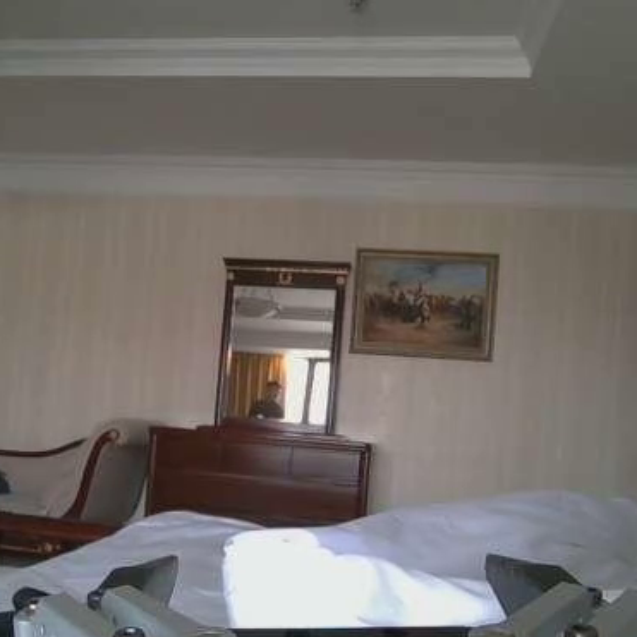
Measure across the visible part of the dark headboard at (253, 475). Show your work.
Real size ≈ 110.1 cm
Edges: (149, 468), (369, 484)
Apparent size = √((369 - 149)² + (484 - 468)²) = 221 px
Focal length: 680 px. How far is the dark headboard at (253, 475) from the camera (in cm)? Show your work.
Distance = focal length × real size / apparent size = 680 × 110.1 / 221 = 338.8 cm
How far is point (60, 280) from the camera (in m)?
3.979
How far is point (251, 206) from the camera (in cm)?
383.8
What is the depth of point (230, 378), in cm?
378.8
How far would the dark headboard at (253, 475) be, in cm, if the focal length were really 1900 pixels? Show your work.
Distance = focal length × real size / apparent size = 1900 × 110.1 / 221 = 946.6 cm
